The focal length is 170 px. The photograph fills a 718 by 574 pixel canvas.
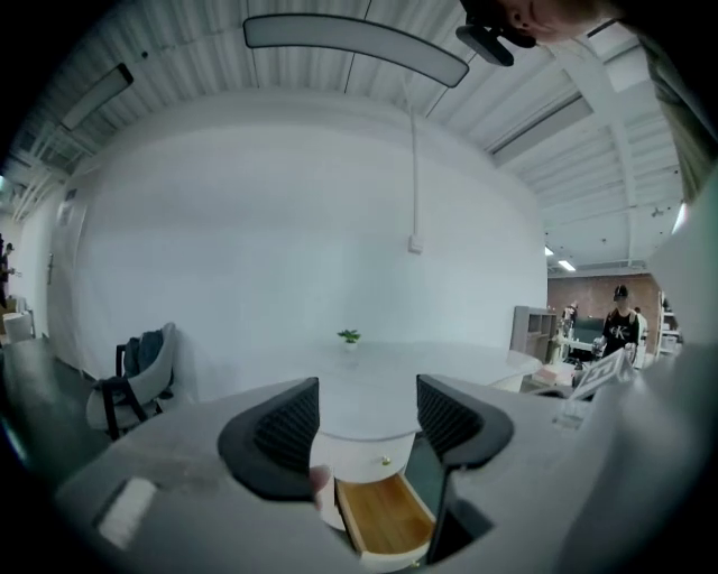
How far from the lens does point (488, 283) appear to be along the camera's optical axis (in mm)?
1128

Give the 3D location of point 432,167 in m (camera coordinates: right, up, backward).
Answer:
(0.493, 0.899, -1.022)

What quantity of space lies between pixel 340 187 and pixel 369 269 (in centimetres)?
49.7

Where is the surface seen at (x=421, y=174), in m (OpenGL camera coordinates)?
(0.388, 0.802, -0.994)

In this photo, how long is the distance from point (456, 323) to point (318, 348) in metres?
0.877

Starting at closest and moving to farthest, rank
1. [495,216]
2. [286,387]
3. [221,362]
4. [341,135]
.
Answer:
[286,387], [221,362], [341,135], [495,216]

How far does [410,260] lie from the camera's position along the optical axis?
37.65 inches

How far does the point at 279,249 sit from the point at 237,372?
693 mm

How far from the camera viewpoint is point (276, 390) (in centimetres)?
8.5

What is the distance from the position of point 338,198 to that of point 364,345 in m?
0.816

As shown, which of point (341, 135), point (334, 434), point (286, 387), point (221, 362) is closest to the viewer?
point (286, 387)

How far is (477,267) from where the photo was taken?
1.098 metres

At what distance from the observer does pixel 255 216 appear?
0.751 metres

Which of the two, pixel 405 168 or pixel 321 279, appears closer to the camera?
pixel 321 279

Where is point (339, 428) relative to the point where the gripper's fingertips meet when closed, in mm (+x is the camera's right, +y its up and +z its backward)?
(-57, -213, -161)

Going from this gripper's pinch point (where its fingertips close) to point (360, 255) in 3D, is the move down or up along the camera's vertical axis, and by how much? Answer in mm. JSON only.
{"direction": "up", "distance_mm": 244}

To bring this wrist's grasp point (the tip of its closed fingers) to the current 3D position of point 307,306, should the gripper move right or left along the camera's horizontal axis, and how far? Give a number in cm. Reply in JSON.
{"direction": "left", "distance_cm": 29.1}

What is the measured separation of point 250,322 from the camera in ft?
2.451

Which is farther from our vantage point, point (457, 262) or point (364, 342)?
point (457, 262)

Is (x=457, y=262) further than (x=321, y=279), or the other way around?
(x=457, y=262)

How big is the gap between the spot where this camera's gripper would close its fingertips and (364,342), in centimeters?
80.8

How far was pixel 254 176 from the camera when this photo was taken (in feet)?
2.432

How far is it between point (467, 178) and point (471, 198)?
0.191 metres

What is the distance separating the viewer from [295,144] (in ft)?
2.602

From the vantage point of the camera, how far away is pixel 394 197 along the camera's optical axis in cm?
93.9

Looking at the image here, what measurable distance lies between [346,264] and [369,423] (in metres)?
0.710

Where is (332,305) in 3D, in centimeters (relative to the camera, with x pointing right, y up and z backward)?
(-16.2, -7.5, -84.7)
